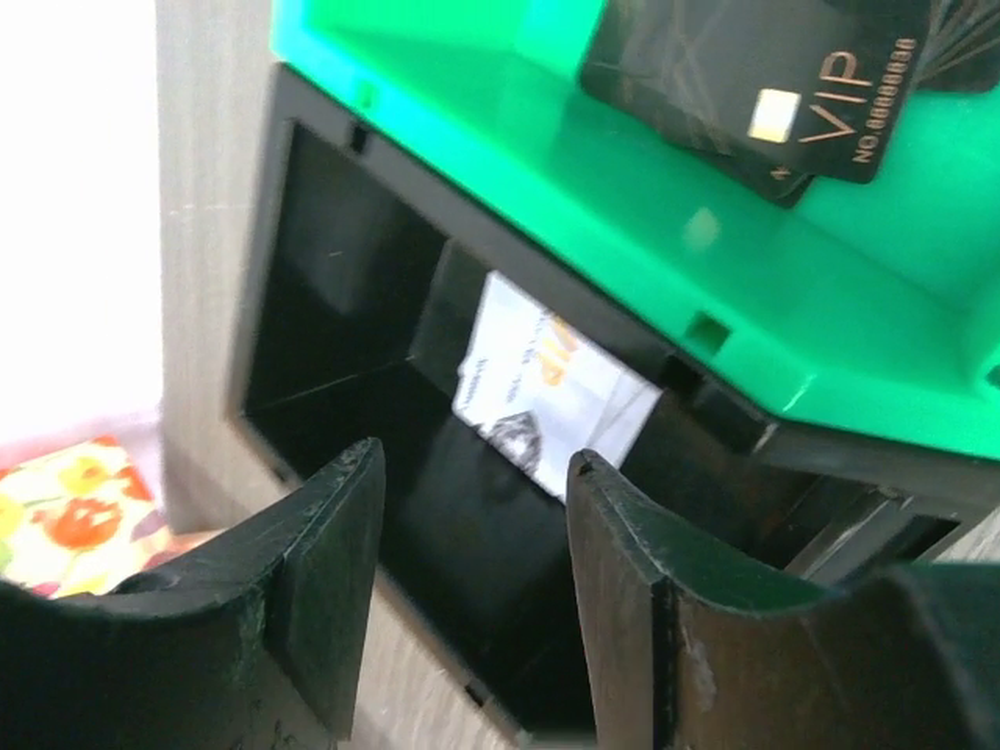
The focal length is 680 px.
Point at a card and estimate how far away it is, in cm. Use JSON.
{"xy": [774, 78], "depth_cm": 15.5}
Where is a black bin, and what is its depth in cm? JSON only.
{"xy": [377, 246], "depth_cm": 21.4}
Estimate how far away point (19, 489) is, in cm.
40.0
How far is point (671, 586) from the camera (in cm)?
7.3
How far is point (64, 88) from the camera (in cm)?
33.9
